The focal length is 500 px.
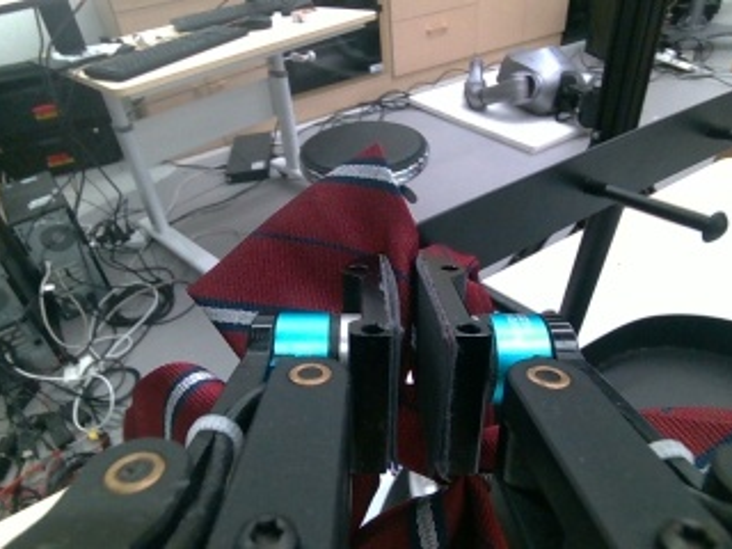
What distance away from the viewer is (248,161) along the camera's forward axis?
7.115 ft

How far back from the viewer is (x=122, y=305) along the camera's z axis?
1477mm

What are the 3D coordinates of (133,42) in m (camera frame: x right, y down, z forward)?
(-0.646, -0.646, 1.356)

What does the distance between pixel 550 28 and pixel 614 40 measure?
2307 mm

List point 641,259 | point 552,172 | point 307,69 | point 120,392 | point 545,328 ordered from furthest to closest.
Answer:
point 307,69
point 120,392
point 641,259
point 552,172
point 545,328

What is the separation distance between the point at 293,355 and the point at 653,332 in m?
0.319

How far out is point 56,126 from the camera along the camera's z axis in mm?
2218

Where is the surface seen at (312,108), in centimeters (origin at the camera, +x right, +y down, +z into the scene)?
(-27.8, -85.4, 255.0)

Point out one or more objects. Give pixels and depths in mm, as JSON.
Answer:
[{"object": "rack", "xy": [600, 177], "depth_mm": 167}]

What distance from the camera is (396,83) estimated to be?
2.787 meters

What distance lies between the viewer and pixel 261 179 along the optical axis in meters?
2.104

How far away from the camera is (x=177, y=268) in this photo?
5.278 feet

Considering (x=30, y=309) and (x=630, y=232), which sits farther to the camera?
(x=30, y=309)

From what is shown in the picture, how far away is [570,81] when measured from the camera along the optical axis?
2.180 metres

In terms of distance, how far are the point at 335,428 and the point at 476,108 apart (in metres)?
2.567

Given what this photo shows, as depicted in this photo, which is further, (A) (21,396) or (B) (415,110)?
(B) (415,110)

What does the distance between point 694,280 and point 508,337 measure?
1.282 feet

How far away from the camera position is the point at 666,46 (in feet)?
9.478
